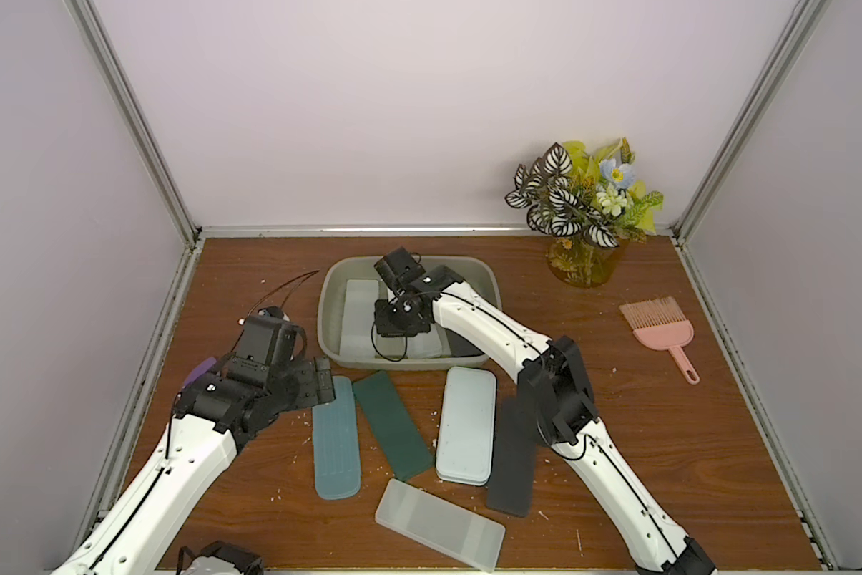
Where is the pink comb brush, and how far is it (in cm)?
(659, 324), 105.9 cm
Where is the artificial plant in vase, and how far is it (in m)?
(589, 205), 0.931 m
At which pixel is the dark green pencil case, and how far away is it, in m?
(405, 452), 0.895 m
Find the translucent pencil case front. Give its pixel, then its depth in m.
(449, 529), 0.804 m
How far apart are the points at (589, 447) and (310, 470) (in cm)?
45.5
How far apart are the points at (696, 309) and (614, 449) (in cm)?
55.9
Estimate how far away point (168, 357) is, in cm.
102.3
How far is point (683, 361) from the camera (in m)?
1.003
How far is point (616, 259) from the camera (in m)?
1.088
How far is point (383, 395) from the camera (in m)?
0.955
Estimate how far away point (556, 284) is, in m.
1.141
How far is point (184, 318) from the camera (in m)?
1.096
